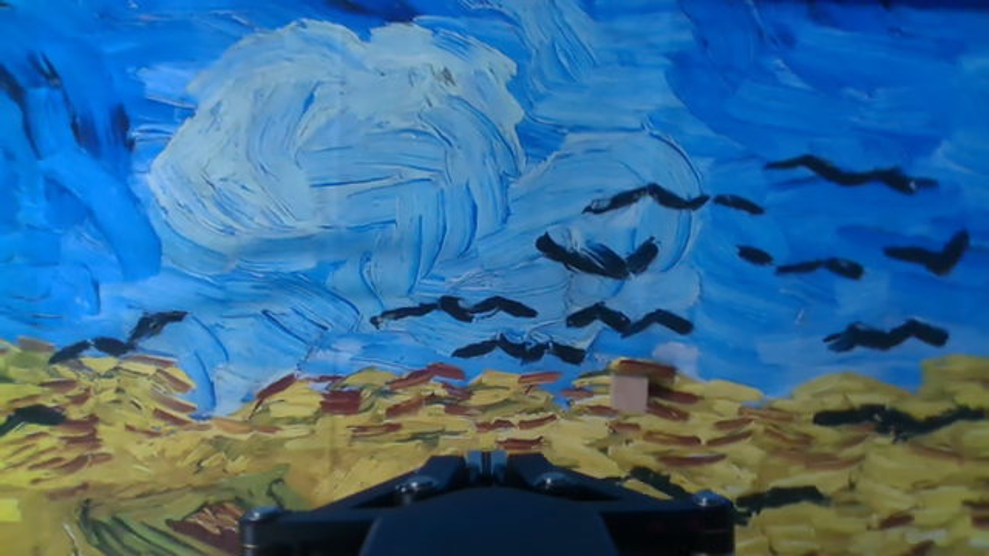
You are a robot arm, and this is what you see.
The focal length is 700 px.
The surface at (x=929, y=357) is 0.0 cm above the table.
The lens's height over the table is 41.6 cm.
